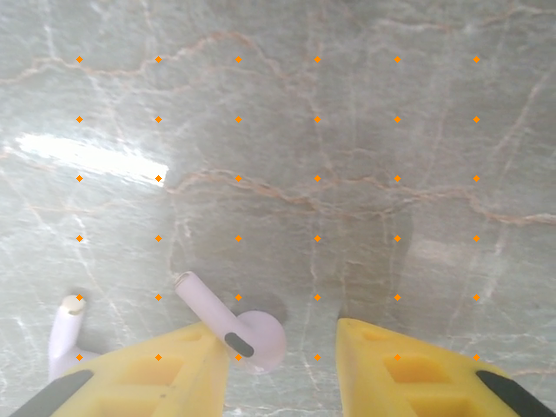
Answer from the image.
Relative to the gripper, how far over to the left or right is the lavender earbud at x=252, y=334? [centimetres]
0.8 centimeters left.

